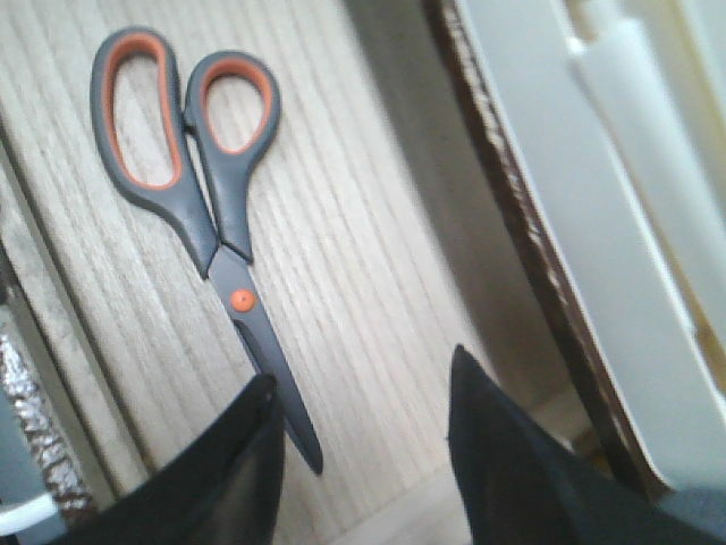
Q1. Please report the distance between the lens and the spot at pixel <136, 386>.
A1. 211 millimeters

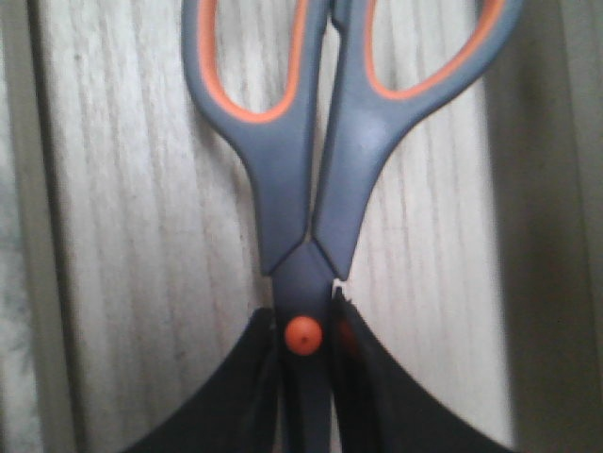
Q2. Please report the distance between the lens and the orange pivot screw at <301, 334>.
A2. 105 millimeters

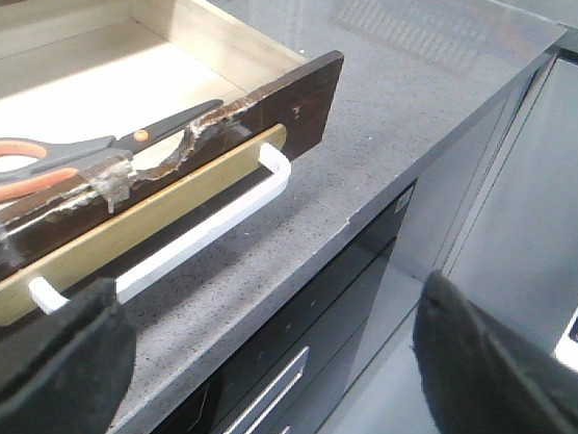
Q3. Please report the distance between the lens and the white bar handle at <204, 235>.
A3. 263 millimeters

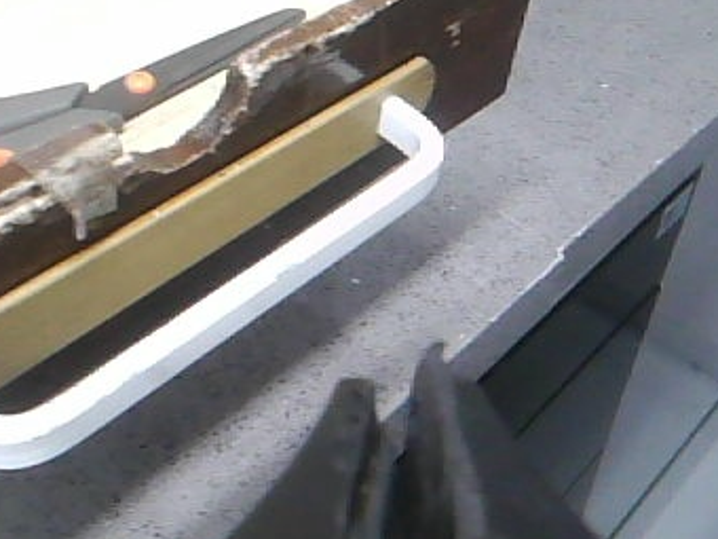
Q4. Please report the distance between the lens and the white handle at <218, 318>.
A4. 258 millimeters

